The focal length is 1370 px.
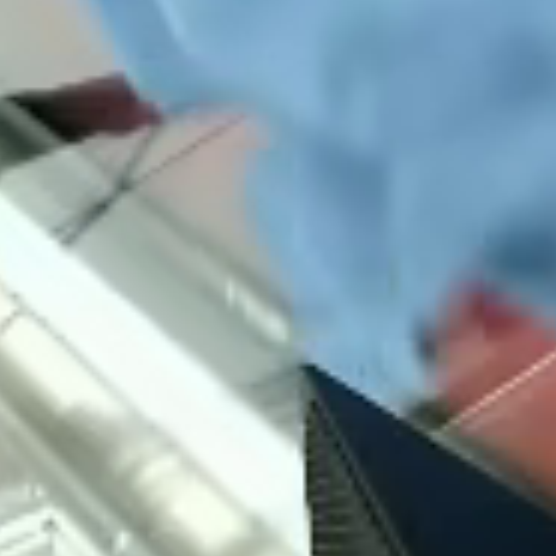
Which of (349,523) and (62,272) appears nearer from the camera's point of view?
(349,523)

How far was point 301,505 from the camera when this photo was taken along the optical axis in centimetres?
45.0

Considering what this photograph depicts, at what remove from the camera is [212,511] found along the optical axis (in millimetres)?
490

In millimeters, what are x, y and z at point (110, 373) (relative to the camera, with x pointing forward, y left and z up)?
(516, 63, -36)

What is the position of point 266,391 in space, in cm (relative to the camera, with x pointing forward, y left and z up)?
(46.1, 0.4, -3.8)

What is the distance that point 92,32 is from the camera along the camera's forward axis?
1.589 ft

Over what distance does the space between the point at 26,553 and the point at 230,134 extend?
216 millimetres

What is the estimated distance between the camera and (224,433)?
473mm

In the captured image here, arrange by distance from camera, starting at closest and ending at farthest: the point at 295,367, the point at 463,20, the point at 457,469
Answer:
the point at 457,469
the point at 463,20
the point at 295,367

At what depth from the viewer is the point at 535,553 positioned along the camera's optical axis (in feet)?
0.470

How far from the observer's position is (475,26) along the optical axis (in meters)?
0.312

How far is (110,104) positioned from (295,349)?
0.116 meters

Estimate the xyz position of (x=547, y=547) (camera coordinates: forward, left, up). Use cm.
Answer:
(14.5, -2.7, -2.7)

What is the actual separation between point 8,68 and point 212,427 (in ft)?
0.566

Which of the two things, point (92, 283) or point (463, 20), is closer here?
point (463, 20)

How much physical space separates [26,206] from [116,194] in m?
0.048

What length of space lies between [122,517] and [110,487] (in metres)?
0.014

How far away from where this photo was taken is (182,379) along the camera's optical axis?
18.98 inches

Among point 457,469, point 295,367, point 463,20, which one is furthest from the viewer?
point 295,367

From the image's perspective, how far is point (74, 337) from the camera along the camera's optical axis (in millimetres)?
526

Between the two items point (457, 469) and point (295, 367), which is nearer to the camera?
point (457, 469)

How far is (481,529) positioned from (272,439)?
1.010 feet

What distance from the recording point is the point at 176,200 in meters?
0.482
